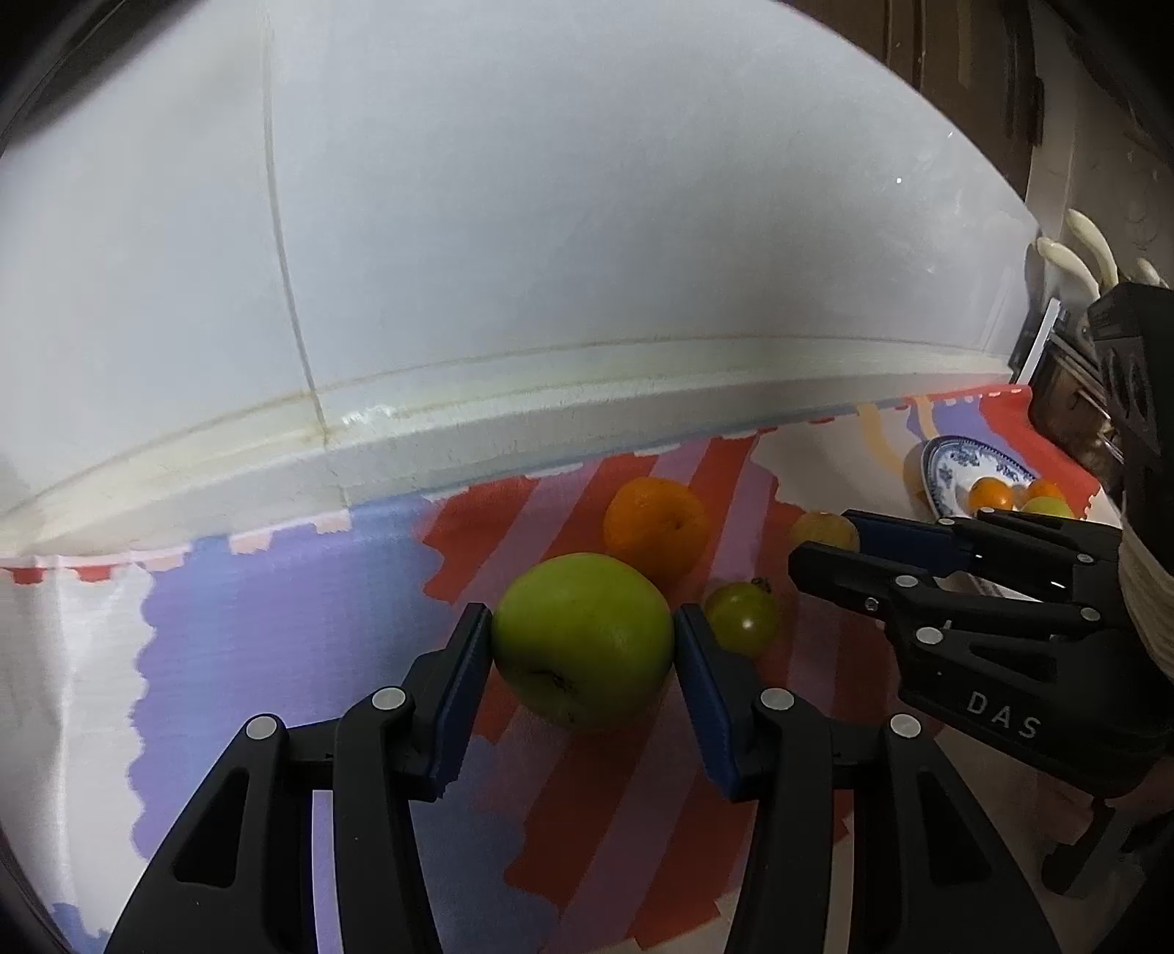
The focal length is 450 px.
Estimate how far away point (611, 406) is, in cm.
19.9
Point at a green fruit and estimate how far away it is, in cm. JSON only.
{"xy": [580, 627], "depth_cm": 9.5}
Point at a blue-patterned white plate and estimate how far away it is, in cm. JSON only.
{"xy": [952, 465], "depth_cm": 24.2}
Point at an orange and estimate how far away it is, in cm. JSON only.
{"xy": [654, 521], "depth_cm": 15.8}
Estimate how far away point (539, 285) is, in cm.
16.4
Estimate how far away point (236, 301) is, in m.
0.117
